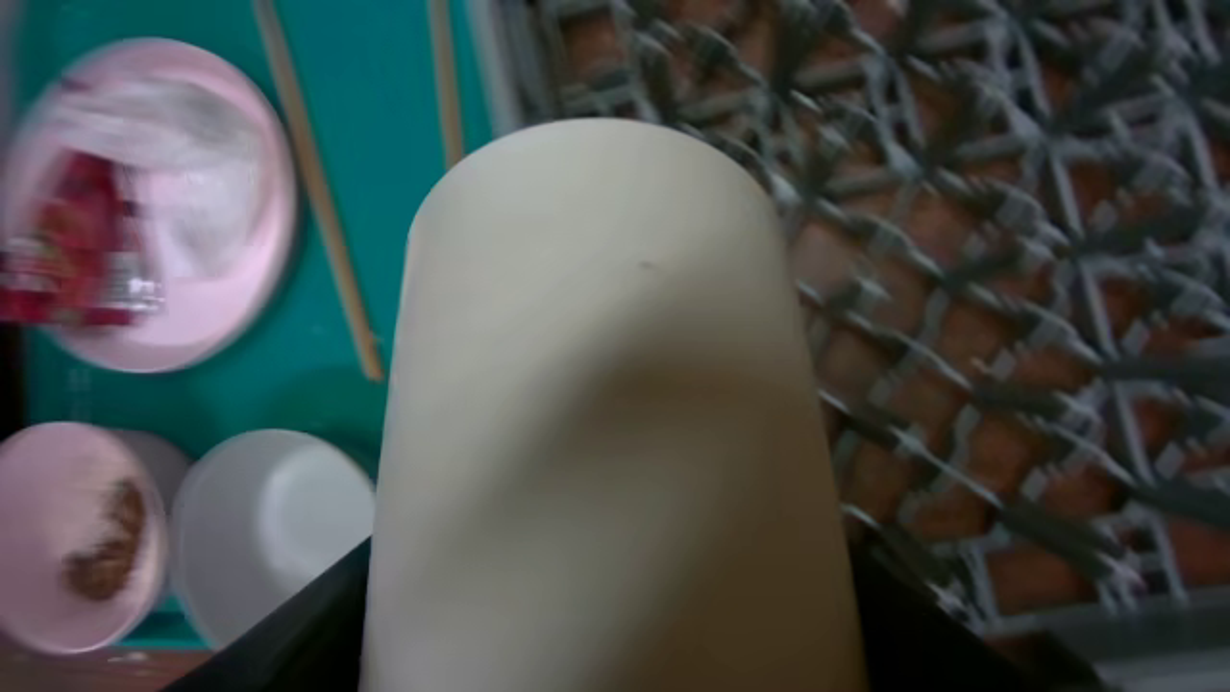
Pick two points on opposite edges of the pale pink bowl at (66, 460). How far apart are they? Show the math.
Actual size ≈ 11.6 cm
Edge pixels: (94, 427), (94, 648)
Size in the image = 648 - 427 = 221 px
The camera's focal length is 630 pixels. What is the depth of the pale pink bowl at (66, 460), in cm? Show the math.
Distance = focal length * actual size / size in the image = 630 * 11.6 / 221 = 33.1 cm
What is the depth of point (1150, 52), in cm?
25.7
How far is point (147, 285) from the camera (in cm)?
36.7
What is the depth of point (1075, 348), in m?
0.268
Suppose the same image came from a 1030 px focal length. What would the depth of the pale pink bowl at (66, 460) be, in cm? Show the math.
Distance = focal length * actual size / size in the image = 1030 * 11.6 / 221 = 54.1 cm
